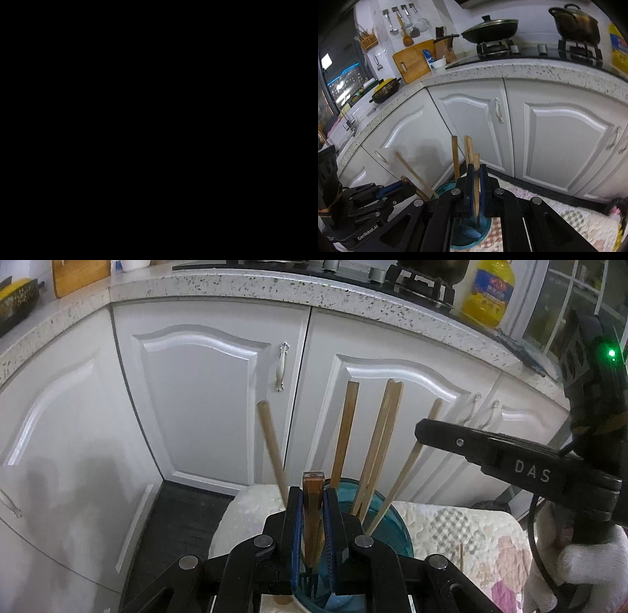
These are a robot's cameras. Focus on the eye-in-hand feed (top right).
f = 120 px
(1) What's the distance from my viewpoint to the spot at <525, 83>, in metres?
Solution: 0.287 m.
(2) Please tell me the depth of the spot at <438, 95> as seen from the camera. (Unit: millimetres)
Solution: 568 mm.
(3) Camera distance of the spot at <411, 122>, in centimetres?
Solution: 56.5 cm.
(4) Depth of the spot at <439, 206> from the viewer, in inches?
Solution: 2.5 in.
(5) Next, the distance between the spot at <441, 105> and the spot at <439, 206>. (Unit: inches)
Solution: 24.7 in.
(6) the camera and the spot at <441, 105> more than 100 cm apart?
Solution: No.
